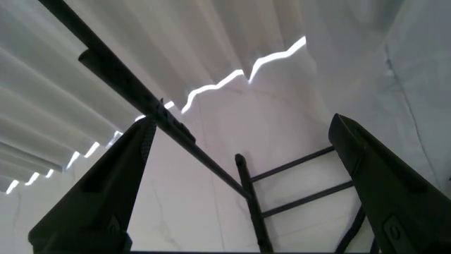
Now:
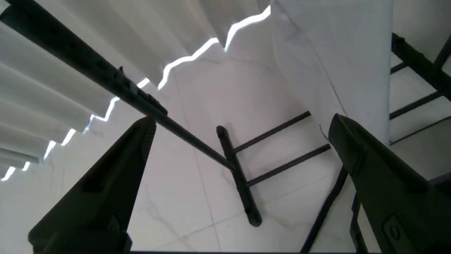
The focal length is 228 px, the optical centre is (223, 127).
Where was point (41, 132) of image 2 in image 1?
[67, 142]
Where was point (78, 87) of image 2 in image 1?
[109, 104]
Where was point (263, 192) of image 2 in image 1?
[278, 225]
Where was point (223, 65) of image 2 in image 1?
[245, 95]
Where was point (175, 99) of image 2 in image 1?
[197, 124]
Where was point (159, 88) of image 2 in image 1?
[183, 112]
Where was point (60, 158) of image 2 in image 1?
[82, 169]
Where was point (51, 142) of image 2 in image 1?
[75, 152]
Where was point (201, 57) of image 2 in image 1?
[226, 86]
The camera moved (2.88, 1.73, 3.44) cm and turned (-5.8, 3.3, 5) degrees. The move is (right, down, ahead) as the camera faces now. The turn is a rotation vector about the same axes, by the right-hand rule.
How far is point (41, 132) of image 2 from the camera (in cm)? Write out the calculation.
Same point in image 1: (67, 142)
Lens distortion: small
Without the rotation = (67, 142) rotated by (5.8, -3.3, -5) degrees = (49, 134)
Disparity in x = 49 − 41 = 8 px, too small to triangulate
Depth by eye ≈ 126.9 cm
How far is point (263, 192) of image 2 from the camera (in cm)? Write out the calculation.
Same point in image 1: (278, 225)
Lens distortion: small
Without the rotation = (278, 225) rotated by (5.8, -3.3, -5) degrees = (270, 193)
Disparity in x = 270 − 263 = 7 px, too small to triangulate
Depth by eye ≈ 79.6 cm
